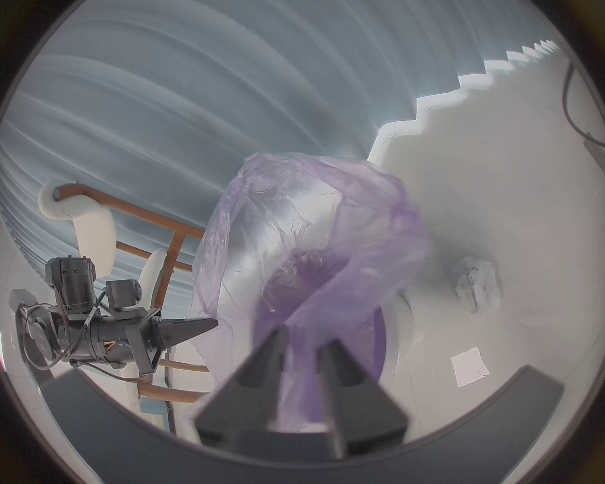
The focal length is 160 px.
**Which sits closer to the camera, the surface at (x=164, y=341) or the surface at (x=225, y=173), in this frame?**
the surface at (x=164, y=341)

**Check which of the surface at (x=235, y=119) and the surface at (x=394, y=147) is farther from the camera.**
the surface at (x=394, y=147)

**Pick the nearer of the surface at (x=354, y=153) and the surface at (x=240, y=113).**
the surface at (x=240, y=113)

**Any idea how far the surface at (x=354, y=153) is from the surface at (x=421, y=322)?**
0.504 m

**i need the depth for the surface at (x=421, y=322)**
0.259 m

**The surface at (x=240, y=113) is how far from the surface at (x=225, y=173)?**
0.192 m

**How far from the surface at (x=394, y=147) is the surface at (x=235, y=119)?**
0.475 m

